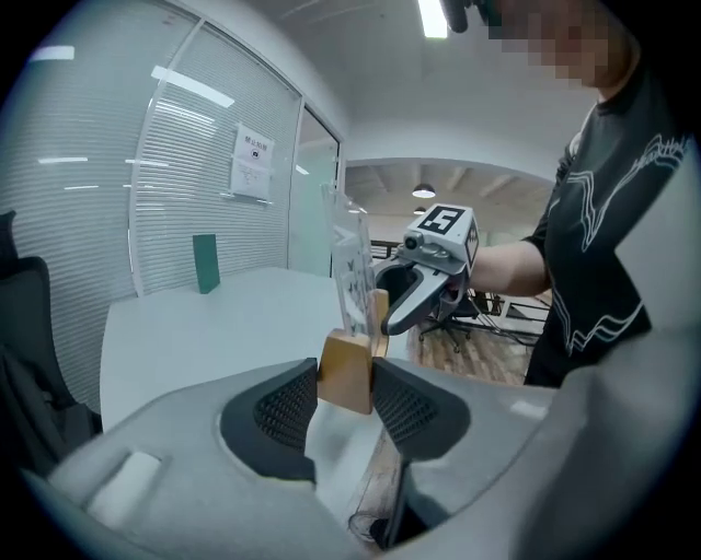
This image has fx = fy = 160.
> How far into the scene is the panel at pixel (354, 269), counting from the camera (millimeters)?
about 128 mm
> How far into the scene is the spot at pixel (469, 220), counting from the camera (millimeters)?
about 174 mm
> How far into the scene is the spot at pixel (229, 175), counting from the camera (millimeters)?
about 790 mm
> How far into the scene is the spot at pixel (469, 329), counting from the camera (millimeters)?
about 1738 mm
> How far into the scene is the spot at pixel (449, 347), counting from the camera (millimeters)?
about 1518 mm
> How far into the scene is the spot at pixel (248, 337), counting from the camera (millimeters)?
about 370 mm
